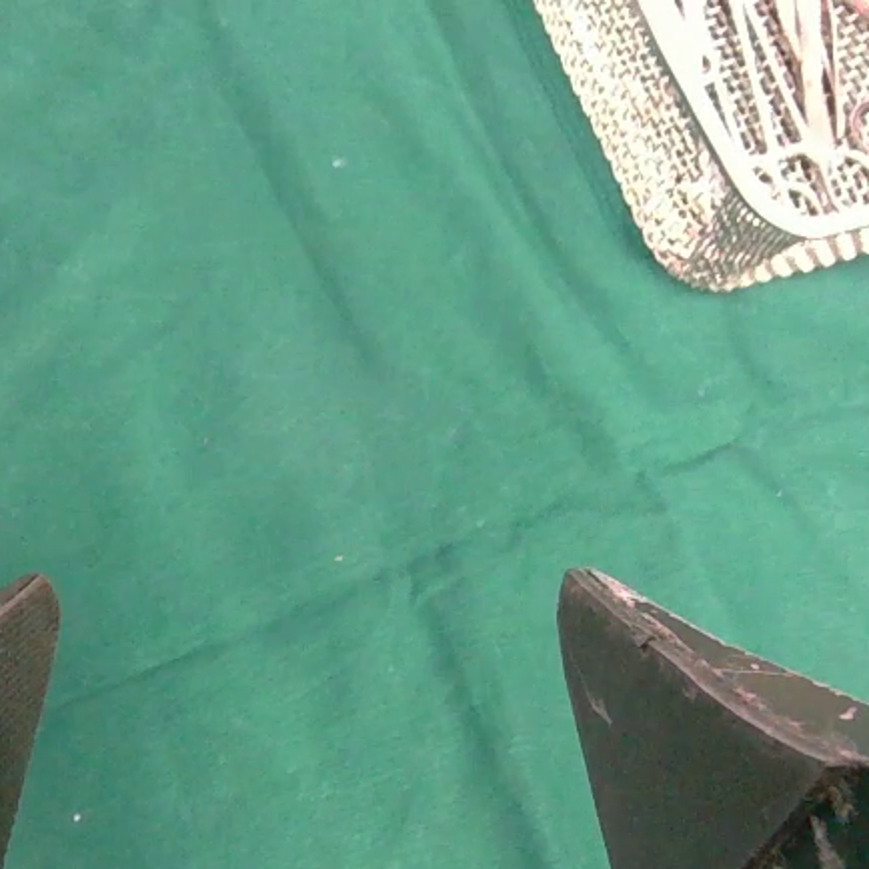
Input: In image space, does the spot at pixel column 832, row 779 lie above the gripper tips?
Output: no
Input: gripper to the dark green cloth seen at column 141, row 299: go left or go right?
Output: left
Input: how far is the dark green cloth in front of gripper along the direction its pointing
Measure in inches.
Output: 7.0
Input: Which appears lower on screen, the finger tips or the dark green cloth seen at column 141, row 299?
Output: the finger tips
